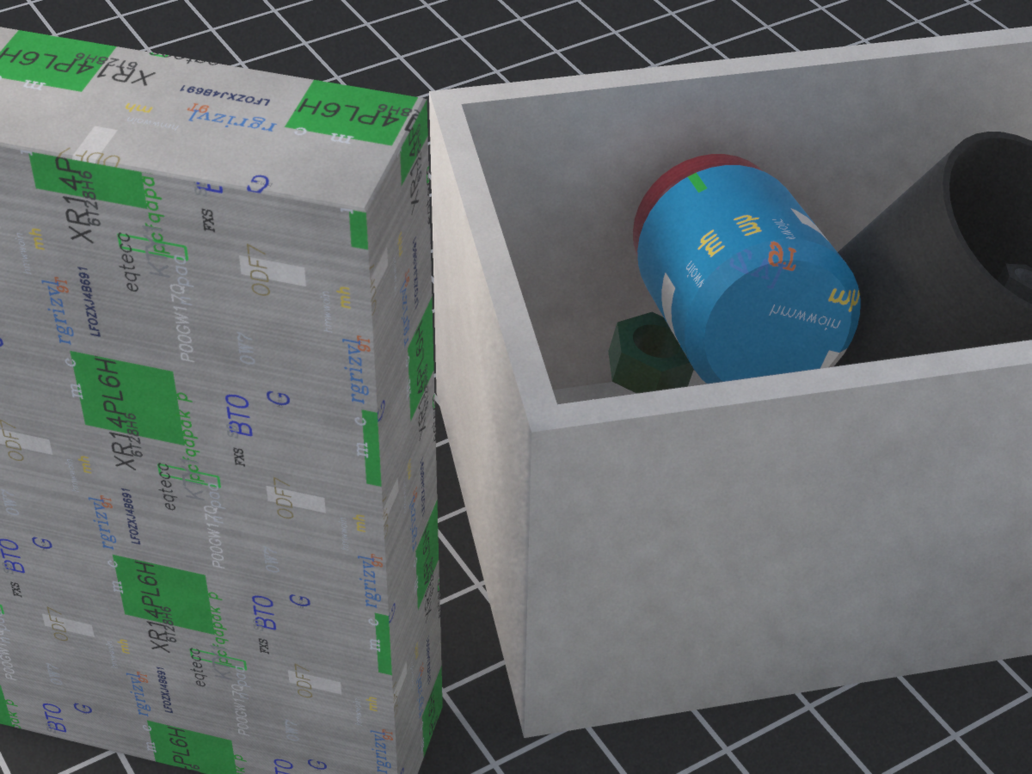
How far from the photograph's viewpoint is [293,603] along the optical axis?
0.626 meters

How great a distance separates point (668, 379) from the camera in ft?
2.492

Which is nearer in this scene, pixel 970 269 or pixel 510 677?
pixel 970 269

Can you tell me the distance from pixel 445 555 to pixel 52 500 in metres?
0.218

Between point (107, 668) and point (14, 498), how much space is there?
0.290ft

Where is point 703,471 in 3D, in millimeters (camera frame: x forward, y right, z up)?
(643, 65, -29)

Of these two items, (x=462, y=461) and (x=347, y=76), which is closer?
(x=462, y=461)

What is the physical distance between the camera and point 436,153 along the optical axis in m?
0.757

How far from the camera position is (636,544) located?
0.663 meters

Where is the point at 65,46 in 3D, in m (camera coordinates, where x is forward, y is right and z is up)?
(0.555, -0.135, 0.102)

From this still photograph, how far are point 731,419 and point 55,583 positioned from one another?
0.803 feet

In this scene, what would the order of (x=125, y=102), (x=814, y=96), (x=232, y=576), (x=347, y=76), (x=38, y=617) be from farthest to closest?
1. (x=347, y=76)
2. (x=814, y=96)
3. (x=38, y=617)
4. (x=232, y=576)
5. (x=125, y=102)

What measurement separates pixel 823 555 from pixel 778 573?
0.018m

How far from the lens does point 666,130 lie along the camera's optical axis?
778 mm

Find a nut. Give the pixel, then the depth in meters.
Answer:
[648,355], 0.758 meters

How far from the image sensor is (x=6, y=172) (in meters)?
0.526

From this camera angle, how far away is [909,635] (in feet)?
2.413

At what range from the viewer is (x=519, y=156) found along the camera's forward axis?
0.772 meters
